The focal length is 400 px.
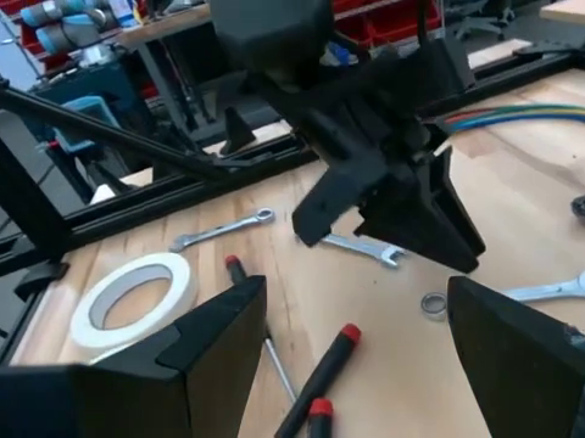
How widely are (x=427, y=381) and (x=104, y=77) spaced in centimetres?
228.0

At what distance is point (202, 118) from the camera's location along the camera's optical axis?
2.688 m

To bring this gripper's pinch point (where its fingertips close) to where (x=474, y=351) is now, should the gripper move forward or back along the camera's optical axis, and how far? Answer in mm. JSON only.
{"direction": "back", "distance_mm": 23}

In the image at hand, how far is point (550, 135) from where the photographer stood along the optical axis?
40.1 centimetres

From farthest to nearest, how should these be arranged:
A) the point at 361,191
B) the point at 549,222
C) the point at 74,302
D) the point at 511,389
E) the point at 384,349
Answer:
the point at 74,302, the point at 549,222, the point at 384,349, the point at 361,191, the point at 511,389

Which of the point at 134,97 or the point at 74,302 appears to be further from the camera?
the point at 134,97

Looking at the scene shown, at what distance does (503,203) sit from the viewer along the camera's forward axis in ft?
1.118

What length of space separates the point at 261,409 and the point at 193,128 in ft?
8.123

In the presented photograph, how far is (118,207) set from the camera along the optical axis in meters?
0.558

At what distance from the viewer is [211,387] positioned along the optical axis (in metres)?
0.067

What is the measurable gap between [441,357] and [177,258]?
0.266 metres

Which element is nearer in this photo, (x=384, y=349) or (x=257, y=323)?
(x=257, y=323)

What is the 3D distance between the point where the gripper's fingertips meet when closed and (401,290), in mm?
207

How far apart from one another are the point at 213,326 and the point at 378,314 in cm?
23.7

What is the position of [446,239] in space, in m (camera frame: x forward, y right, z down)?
(0.239, 0.097, 0.013)

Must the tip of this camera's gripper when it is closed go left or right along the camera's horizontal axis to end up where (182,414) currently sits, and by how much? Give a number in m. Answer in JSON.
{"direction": "left", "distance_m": 0.034}

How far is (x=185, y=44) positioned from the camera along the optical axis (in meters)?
3.096

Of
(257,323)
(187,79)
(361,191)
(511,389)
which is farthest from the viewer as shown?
(187,79)

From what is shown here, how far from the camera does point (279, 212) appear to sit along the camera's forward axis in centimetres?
44.7

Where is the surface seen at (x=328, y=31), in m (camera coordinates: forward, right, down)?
(0.202, 0.019, -0.097)

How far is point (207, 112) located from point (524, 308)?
2.856m

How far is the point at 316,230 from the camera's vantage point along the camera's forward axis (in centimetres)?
20.8

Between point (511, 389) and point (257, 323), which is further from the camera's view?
point (257, 323)

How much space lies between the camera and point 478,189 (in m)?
0.368

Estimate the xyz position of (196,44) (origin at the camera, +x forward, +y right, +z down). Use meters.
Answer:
(3.110, -0.737, -1.359)

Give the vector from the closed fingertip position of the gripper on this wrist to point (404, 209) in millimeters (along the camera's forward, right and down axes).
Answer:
(131, 51, -25)

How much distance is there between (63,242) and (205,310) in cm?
51.6
